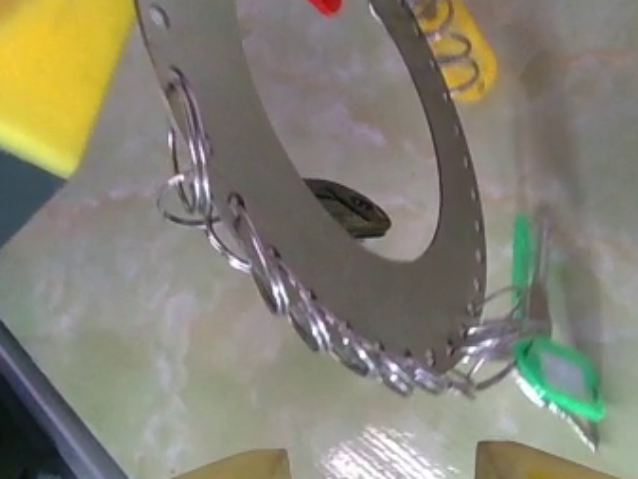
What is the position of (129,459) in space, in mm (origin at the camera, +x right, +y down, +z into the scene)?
(-87, 101, 352)

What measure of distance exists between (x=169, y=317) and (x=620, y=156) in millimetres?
215

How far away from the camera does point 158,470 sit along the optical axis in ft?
1.119

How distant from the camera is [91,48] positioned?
0.124 meters

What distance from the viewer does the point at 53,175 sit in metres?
0.130

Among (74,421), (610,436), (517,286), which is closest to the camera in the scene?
(610,436)

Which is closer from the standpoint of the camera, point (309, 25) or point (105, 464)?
point (309, 25)

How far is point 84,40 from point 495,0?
0.204 m

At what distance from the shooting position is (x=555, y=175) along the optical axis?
0.257 metres

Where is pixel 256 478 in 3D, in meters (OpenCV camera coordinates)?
(-0.007, 0.026, 0.083)

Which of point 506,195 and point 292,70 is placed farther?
point 292,70

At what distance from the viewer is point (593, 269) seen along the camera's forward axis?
24.4cm

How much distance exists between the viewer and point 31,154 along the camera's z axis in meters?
0.124

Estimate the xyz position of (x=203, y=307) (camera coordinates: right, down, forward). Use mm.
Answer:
(-52, 31, 343)

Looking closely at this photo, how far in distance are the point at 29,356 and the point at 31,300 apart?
3.1 cm

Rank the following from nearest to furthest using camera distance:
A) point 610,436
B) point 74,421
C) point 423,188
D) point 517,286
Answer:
point 610,436, point 517,286, point 423,188, point 74,421

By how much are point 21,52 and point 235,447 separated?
235 mm

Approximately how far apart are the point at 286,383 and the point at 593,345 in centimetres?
12.7

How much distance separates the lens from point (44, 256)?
42.0 centimetres

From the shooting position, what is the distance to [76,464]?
1.230 ft

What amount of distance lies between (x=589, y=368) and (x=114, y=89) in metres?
0.294

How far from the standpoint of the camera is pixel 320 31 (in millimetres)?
333
